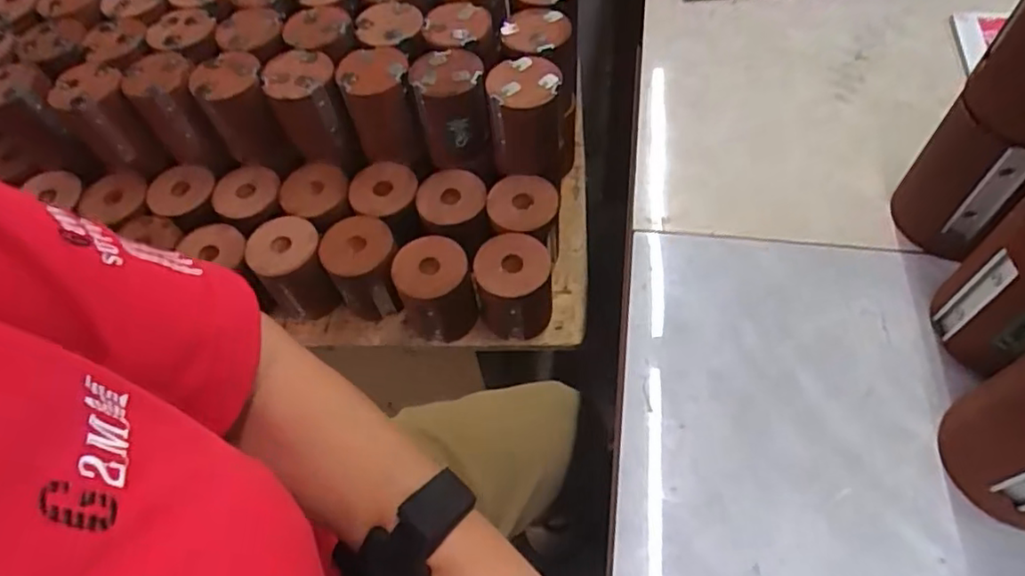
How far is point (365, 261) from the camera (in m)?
0.662
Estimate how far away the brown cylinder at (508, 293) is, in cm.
67.8
